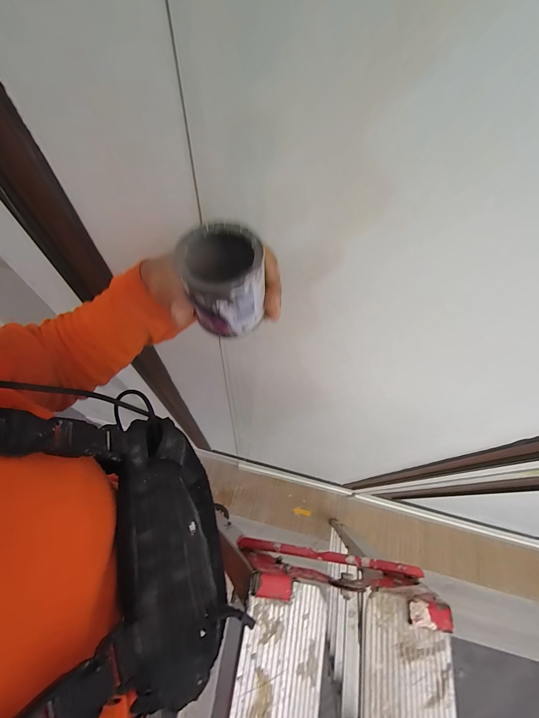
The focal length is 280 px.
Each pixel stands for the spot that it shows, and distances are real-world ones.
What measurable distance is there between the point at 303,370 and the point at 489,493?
0.917m

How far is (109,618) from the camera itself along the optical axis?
0.691 ft

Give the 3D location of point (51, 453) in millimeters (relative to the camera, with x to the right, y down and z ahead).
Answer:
(-177, 77, 231)

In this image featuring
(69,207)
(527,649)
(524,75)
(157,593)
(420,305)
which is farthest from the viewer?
(527,649)

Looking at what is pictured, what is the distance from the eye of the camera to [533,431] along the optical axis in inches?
21.61

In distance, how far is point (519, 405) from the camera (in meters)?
0.516

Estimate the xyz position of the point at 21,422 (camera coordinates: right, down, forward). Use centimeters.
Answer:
(-19.1, 4.9, 21.9)

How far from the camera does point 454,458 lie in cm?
78.0

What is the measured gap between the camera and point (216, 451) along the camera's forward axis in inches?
63.20

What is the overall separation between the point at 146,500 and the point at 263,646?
0.565ft

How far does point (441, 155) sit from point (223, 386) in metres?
0.687

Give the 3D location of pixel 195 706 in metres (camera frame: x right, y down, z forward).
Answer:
(-0.108, 0.506, 0.413)

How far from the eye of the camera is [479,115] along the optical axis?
0.901ft

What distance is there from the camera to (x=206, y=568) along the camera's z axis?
254 millimetres

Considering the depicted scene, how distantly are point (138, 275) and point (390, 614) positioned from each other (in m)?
0.422

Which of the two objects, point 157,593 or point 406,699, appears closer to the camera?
point 157,593

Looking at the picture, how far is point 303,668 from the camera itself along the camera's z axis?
25.9 centimetres

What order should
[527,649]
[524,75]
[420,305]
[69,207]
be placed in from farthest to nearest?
[527,649] → [420,305] → [69,207] → [524,75]

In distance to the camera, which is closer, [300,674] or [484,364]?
[300,674]

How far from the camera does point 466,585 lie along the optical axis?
6.120ft

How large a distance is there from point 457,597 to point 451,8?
263.3 cm

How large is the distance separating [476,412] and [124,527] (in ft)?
2.076

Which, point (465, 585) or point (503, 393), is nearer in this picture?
point (503, 393)
